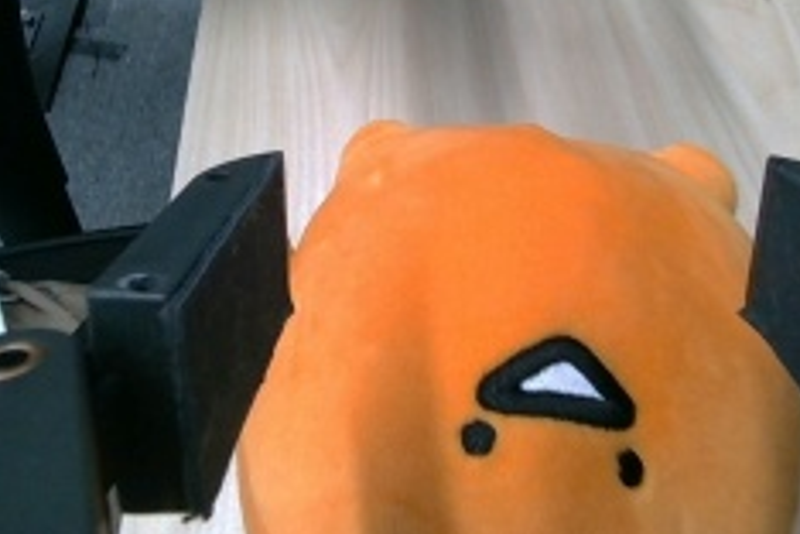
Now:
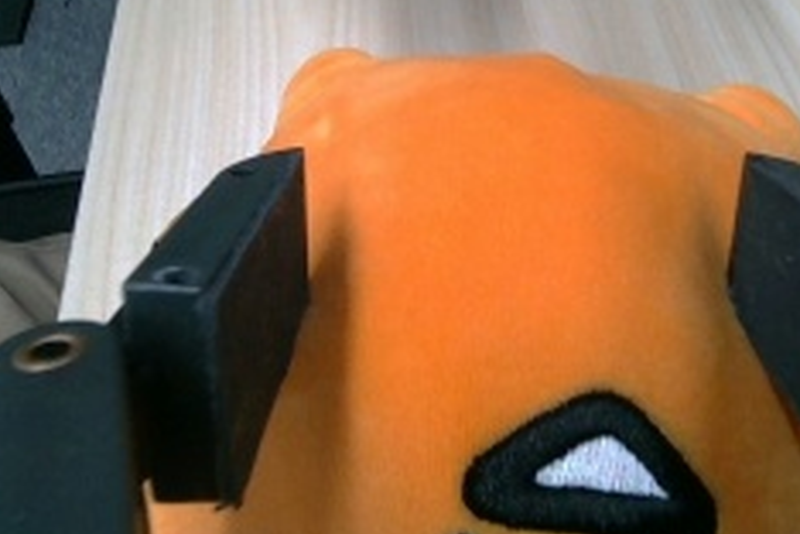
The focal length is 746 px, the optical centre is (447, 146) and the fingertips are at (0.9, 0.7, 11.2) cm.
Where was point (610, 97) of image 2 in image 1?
[579, 154]
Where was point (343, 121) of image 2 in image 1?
[390, 173]
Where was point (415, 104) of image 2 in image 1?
[441, 160]
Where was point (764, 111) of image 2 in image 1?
[700, 164]
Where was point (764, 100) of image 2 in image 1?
[701, 156]
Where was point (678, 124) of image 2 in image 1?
[631, 174]
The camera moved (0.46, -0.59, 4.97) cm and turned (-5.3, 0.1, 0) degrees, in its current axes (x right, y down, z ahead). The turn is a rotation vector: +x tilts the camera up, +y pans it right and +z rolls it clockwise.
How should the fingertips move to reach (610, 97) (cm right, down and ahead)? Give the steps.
Match in image 1: (579, 154)
Lens distortion: small
With the camera's turn undone = (579, 154) rotated by (5.3, -0.1, 0) degrees = (578, 85)
Shift in x = 578 - 610 = -32 px
Pixels from centre = 578 - 447 = 131 px
Depth = (focal length * move right - pixels from centre * move ahead) / shift = (746 * 0.46 - 131 * 4.97) / (-32) = (343.16 - 651.07) / (-32) = -307.91 / (-32) = 9.6 cm
Right of the camera = (x - centre x) * depth / focal length = (610 - 447) * 9.6 / 746 = 2.1 cm
Down from the camera = (y - centre y) * depth / focal length = (97 - 146) * 9.6 / 746 = -0.6 cm
From the fingertips = (right, down, depth) - fingertips = (2.1, -0.6, 9.6) - (0.9, 0.7, 11.2) = (1.2, -1.3, -1.6) cm
Between the fingers? maybe
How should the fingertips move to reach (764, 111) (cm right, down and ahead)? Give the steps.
Match in image 1: (700, 164)
Lens distortion: small
With the camera's turn undone = (700, 164) rotated by (5.3, -0.1, 0) degrees = (699, 95)
Shift in x = 699 - 764 = -65 px
Pixels from centre = 699 - 447 = 252 px
Depth = (focal length * move right - pixels from centre * move ahead) / shift = (746 * 0.46 - 252 * 4.97) / (-65) = (343.16 - 1252.44) / (-65) = -909.28 / (-65) = 14.0 cm
Right of the camera = (x - centre x) * depth / focal length = (764 - 447) * 14.0 / 746 = 5.9 cm
Down from the camera = (y - centre y) * depth / focal length = (111 - 146) * 14.0 / 746 = -0.7 cm
From the fingertips = (right, down, depth) - fingertips = (5.9, -0.7, 14.0) - (0.9, 0.7, 11.2) = (5.0, -1.4, 2.8) cm
Between the fingers? no
